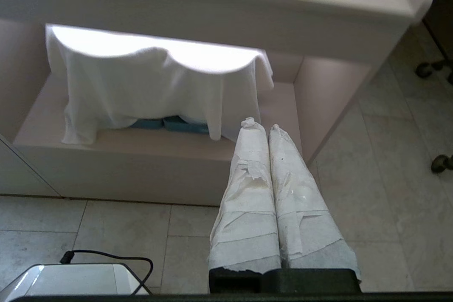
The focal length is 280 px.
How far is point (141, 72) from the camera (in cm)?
65.6
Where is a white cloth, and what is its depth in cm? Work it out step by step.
Position in the image: (139, 77)
Opposite edges: (67, 84), (263, 90)
Span in pixels = sqrt((263 - 67)^2 + (90 - 84)^2) = 196 px
Real span: about 49.5 cm
Distance = focal length * real span / span in pixels = 280 * 49.5 / 196 = 70.7 cm
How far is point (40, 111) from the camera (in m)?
0.796
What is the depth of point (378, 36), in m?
0.450
